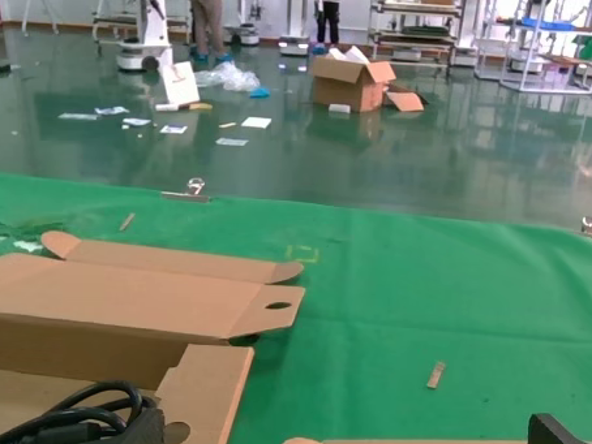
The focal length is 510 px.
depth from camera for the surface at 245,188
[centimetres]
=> 255.2 cm
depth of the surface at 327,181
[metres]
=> 2.663 m
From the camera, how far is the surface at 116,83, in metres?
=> 4.130 m
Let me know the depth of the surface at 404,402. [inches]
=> 16.4 in
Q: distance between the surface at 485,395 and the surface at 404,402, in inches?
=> 2.9 in
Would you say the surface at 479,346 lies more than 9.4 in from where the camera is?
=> yes
